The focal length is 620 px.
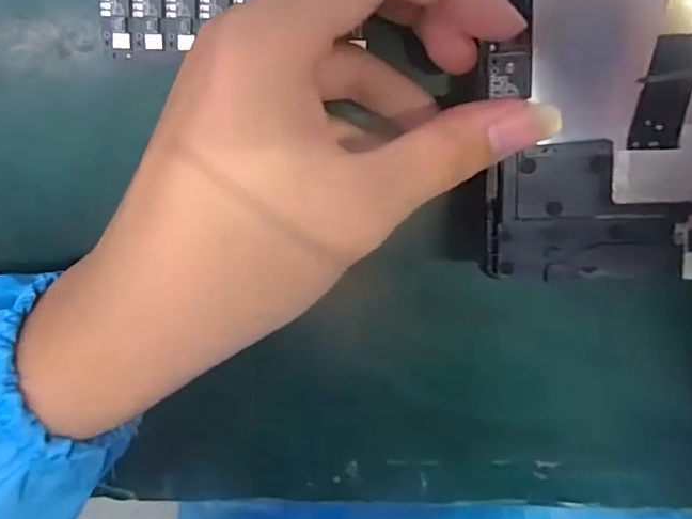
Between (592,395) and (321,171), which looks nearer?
(321,171)

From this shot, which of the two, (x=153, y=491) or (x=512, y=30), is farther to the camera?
(x=153, y=491)

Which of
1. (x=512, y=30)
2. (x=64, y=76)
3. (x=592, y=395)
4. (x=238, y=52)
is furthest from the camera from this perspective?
(x=592, y=395)

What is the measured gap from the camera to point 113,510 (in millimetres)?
1192

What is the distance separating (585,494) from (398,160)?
16.6 cm

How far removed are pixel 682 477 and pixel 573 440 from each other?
3.7 cm

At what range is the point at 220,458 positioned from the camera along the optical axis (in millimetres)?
278

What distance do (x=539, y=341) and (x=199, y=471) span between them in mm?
151

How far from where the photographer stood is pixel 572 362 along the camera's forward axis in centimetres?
25.2

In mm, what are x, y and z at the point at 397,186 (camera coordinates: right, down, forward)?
(14, -22, 177)

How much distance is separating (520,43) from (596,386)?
136 millimetres

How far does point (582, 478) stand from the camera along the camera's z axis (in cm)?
26.6

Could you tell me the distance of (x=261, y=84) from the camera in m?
0.151

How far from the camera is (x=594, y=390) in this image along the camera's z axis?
25.5 centimetres

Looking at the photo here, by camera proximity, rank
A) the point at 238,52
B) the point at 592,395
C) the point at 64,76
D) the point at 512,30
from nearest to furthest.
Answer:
the point at 238,52, the point at 512,30, the point at 64,76, the point at 592,395

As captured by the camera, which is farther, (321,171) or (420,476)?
(420,476)

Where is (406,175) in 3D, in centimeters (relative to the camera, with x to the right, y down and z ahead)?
(1.6, -2.5, 17.7)

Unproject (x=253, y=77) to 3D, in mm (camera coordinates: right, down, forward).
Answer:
(-24, -46, 149)

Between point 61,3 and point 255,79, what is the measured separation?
4.20 inches

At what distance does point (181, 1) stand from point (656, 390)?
0.721ft

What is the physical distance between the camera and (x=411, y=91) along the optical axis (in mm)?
201

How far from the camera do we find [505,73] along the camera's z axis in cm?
18.6

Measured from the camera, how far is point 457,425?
26.5cm
